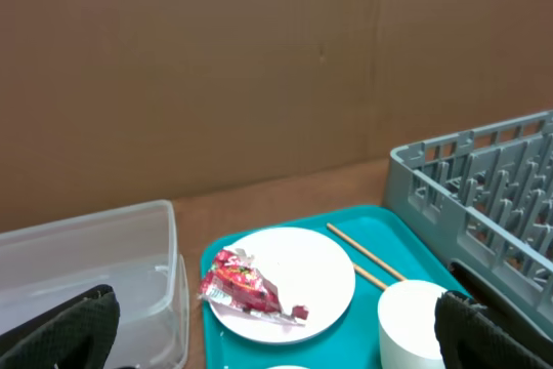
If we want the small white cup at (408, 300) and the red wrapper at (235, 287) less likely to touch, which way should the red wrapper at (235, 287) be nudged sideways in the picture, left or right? Left
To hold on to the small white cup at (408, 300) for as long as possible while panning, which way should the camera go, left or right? Right
